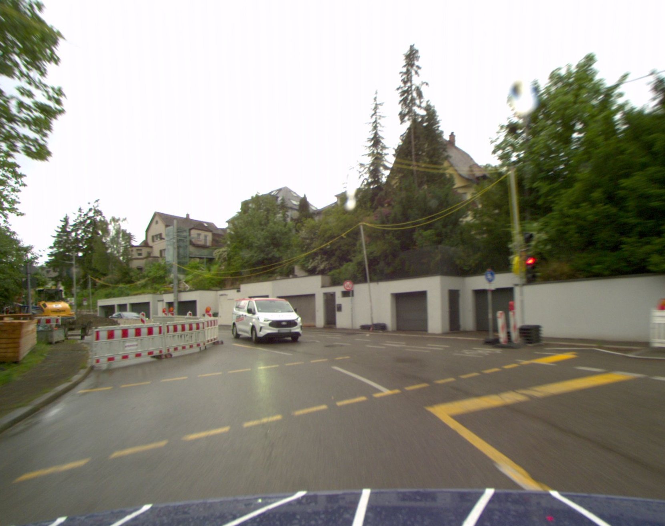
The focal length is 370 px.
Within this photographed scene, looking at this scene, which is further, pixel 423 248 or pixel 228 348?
pixel 423 248

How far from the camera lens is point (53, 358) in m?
12.3

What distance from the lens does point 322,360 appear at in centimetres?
1076

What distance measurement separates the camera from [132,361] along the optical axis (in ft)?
35.1

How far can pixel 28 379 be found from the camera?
29.0 ft

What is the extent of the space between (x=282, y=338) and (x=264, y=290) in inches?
571

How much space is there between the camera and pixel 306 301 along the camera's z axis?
25887mm

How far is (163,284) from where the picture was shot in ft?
171

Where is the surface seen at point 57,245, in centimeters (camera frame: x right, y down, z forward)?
(-4654, -243, 6829)

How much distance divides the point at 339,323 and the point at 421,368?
14.5 metres

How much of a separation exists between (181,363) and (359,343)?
692 cm

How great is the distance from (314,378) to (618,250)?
10.7 metres

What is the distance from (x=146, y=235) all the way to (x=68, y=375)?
64647mm

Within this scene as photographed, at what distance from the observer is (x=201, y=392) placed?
7.34m

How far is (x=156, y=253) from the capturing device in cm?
6629

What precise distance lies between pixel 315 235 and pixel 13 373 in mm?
23644

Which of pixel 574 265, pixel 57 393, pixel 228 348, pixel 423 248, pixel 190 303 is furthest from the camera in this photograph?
pixel 190 303

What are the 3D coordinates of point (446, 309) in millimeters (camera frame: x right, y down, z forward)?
(5523, 2260, 16949)

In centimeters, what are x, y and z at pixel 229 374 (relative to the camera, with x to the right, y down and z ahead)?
(-251, 278, 903)

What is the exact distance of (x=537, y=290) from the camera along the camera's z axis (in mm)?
12999

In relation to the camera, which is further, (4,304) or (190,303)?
(190,303)

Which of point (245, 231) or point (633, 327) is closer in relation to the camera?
point (633, 327)

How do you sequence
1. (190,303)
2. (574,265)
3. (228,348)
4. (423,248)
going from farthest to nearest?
1. (190,303)
2. (423,248)
3. (228,348)
4. (574,265)
